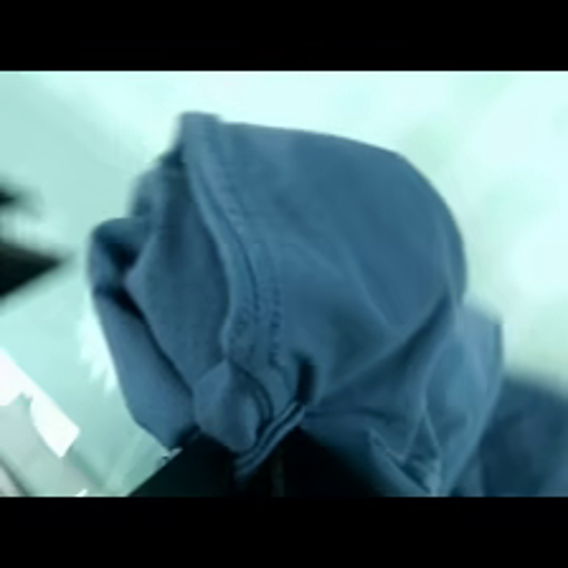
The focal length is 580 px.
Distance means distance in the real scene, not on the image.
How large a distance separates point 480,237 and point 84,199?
34.4cm

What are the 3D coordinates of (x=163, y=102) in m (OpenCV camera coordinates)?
(-0.074, -0.189, 0.515)

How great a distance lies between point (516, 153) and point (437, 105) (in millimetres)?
66

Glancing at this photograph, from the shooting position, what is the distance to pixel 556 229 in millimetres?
387

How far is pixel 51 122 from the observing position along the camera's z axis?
562 mm

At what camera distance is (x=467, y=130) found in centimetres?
41.4

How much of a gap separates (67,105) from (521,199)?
0.411 m

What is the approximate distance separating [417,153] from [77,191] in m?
0.305

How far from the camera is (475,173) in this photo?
41.1 centimetres

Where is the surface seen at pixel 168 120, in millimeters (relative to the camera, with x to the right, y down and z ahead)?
(-69, -172, 513)

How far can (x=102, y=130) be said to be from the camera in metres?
0.539

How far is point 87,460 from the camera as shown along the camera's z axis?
51.3cm

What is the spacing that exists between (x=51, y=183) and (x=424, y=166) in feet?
1.117

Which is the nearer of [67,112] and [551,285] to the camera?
[551,285]

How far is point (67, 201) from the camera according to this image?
1.785ft

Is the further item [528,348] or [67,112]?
[67,112]

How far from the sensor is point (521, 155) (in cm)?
40.2

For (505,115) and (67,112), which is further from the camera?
(67,112)

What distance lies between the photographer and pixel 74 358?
527 mm

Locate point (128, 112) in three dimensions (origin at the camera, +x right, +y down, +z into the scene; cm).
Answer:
(-10.8, -18.5, 53.0)

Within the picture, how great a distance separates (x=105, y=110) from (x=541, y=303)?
0.404 meters
